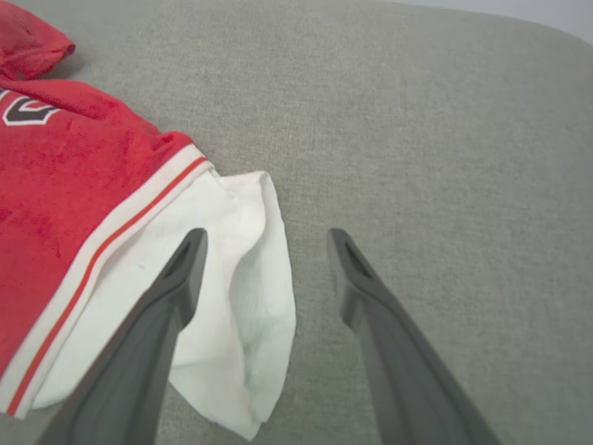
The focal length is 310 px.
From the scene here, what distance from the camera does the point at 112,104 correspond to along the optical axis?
0.583 ft

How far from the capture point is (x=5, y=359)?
122mm

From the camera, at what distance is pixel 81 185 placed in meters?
0.155

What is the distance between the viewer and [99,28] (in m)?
0.250

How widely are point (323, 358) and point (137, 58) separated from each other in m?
0.261

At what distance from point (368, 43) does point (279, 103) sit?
0.116m

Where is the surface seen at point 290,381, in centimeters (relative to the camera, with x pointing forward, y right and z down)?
(14.2, -0.3, 7.4)

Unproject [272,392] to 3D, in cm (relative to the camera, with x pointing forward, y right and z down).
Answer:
(13.9, -1.1, 7.8)

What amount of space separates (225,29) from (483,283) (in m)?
0.280

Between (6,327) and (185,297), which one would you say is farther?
(6,327)

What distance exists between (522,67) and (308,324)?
0.978 ft

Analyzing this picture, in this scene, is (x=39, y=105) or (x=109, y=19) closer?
(x=39, y=105)

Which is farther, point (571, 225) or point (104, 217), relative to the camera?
point (571, 225)

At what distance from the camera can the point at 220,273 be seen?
0.149 metres

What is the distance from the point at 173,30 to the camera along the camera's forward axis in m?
0.255

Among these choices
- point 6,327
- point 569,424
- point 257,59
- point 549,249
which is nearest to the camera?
point 6,327

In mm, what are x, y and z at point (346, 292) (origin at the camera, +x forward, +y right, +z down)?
(88, 14, 20)

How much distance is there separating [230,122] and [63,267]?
0.135 m

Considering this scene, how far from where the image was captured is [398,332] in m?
0.073

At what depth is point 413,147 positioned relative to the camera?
0.211 m

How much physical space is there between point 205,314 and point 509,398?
0.150 m

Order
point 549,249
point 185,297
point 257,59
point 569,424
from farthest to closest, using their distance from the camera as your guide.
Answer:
point 257,59
point 549,249
point 569,424
point 185,297

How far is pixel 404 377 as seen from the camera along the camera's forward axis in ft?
0.214
